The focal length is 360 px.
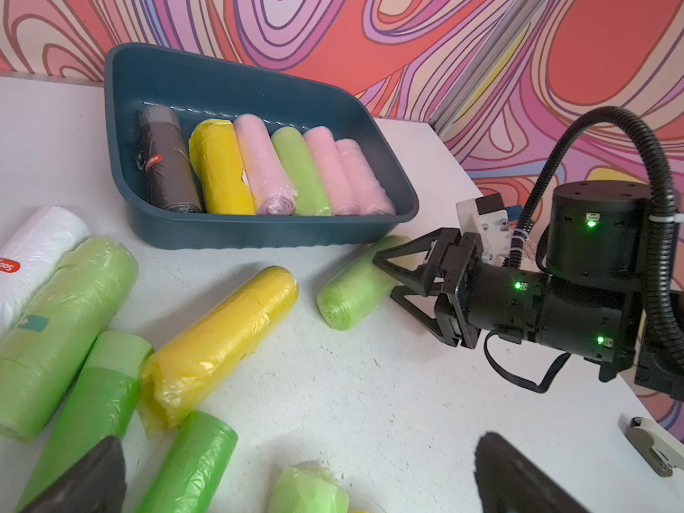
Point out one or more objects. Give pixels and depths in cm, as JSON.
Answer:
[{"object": "teal storage box", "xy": [253, 236], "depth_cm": 34.4}]

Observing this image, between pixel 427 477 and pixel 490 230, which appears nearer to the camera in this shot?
pixel 427 477

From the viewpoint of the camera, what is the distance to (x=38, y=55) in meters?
0.388

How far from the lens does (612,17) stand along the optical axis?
0.608m

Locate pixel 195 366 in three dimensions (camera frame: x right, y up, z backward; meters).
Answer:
(-0.107, -0.074, -0.245)

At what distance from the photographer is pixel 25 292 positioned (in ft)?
0.738

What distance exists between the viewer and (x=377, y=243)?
0.451 metres

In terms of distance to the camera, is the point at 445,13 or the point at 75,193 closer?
the point at 75,193

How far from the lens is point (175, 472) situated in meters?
0.219

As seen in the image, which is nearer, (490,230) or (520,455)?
(520,455)

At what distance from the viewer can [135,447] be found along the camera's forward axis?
241 millimetres

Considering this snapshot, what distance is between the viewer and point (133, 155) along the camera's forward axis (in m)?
0.369

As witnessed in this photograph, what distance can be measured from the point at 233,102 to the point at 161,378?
1.208 ft

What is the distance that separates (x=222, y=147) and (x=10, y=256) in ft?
0.723

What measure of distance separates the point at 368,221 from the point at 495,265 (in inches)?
5.29

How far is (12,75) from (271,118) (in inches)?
12.67

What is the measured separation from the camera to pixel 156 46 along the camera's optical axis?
38.7 centimetres

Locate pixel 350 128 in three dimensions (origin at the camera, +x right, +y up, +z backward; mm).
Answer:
(11, 188, -565)
